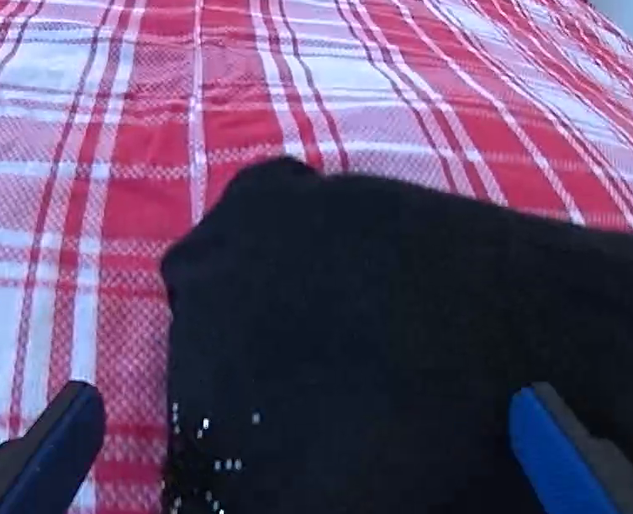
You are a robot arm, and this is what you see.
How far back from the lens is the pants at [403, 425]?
11.6 centimeters
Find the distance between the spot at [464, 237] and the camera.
14.2 centimeters
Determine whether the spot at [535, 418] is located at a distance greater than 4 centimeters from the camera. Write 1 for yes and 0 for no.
1
